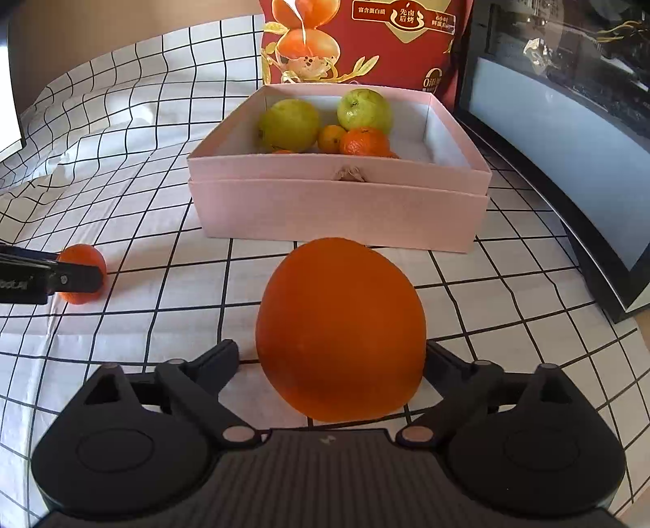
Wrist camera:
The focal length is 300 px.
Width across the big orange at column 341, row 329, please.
0.061 m

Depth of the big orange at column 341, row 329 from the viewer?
0.092 m

